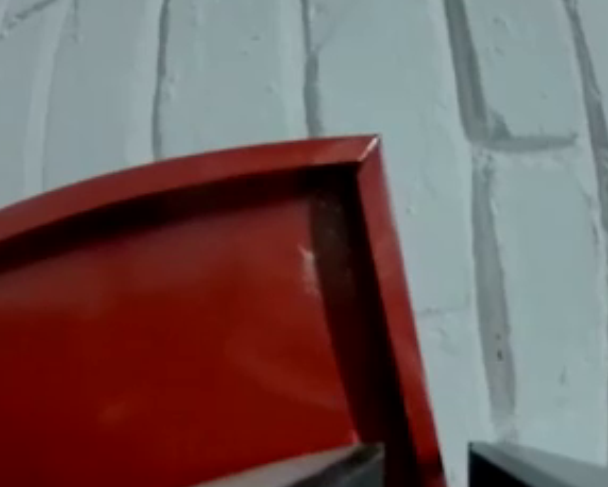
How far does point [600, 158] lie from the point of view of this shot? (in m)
0.100 meters or so.

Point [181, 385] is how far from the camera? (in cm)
11.7 centimeters or so.

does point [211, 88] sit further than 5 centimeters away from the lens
Yep

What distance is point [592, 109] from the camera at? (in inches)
4.0 inches.

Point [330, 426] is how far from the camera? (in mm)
Close to 106 millimeters.

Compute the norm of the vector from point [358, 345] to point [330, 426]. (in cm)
Best guess: 3.2 centimeters.

